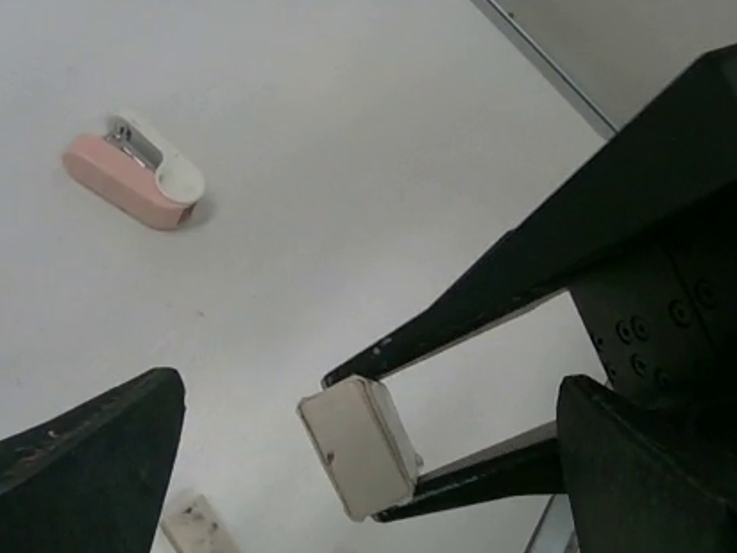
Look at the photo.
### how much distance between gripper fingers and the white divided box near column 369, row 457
Measured from the fingertips, the white divided box near column 369, row 457 is 1.6 centimetres away.

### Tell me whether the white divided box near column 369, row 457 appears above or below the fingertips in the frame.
In the frame, the white divided box near column 369, row 457 is below the fingertips.

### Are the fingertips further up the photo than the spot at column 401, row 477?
Yes.

